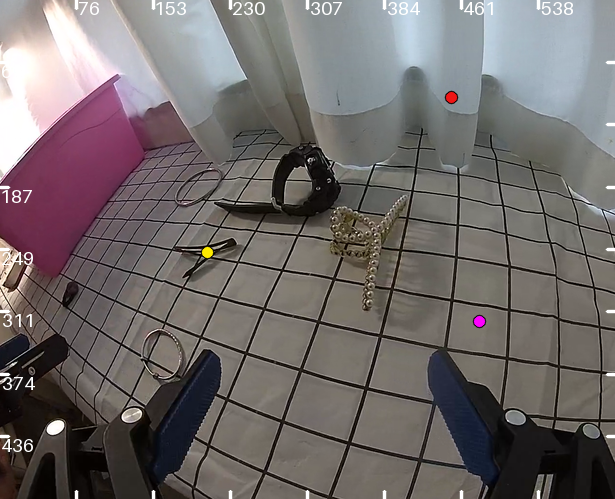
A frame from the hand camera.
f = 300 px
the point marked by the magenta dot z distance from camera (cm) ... 18.6
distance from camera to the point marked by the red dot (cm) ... 23.7
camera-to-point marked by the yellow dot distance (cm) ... 29.4
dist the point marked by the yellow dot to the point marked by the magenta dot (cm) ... 25.6
